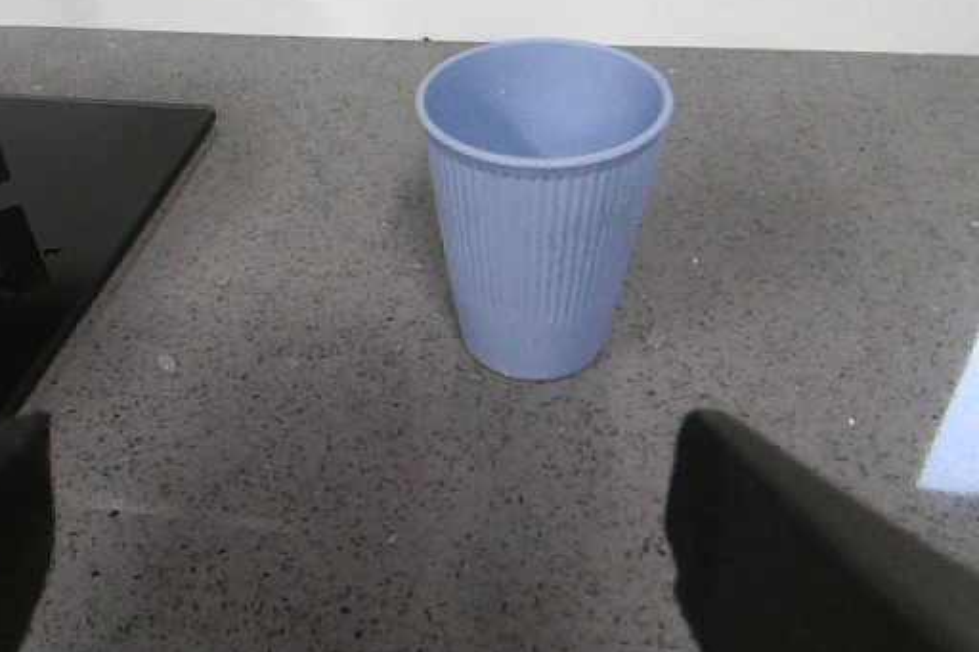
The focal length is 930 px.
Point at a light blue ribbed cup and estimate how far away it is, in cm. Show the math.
Pixel: (543, 127)
Endpoints: (472, 353), (563, 39)
Size in pixels = √((563 − 472)² + (353 − 39)²) = 327 px
Actual size ≈ 11.9 cm
Depth = focal length × actual size ÷ size in pixels = 930 × 11.9 ÷ 327 = 33.8 cm
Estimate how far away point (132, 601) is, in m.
0.292
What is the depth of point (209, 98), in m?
0.540
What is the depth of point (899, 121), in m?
0.466
